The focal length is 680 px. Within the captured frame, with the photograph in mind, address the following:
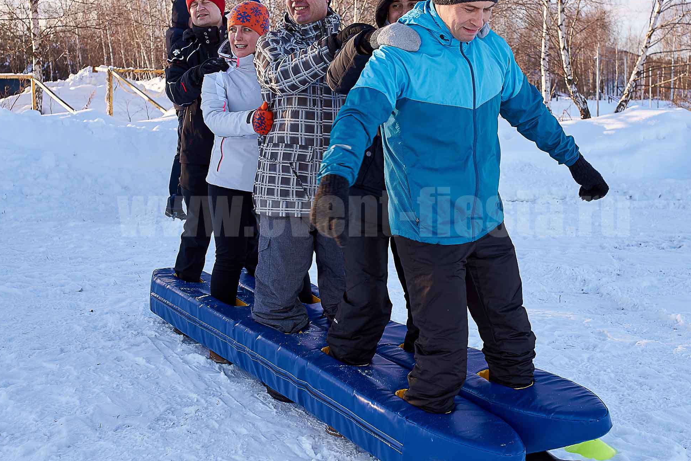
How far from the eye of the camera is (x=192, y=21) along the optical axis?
406 cm

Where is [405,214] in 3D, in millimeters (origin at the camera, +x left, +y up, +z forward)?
(-210, 56, 2387)

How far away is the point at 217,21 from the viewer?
4.08m

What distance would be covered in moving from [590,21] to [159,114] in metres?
12.5

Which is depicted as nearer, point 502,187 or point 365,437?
point 365,437

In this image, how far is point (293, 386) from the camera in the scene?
2958 mm

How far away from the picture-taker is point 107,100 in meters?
13.4

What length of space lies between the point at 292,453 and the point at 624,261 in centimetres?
386

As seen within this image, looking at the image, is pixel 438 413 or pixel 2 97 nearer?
pixel 438 413

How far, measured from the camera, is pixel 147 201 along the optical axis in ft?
28.1

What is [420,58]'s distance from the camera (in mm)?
2288

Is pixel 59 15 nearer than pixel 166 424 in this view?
No

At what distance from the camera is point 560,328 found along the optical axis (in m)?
3.99

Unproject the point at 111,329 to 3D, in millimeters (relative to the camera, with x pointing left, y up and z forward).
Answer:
(1390, -585, 4128)

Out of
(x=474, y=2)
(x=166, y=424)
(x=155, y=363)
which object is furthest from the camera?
(x=155, y=363)

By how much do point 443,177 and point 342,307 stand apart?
81 centimetres

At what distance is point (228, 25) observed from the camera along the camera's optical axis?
354 cm

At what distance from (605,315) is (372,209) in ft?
7.26

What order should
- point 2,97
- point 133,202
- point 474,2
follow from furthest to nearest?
point 2,97, point 133,202, point 474,2

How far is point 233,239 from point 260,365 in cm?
83

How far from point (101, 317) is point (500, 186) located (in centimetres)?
615

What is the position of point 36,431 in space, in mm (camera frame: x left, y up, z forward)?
(1223, -795, 2779)

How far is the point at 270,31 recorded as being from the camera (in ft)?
10.3
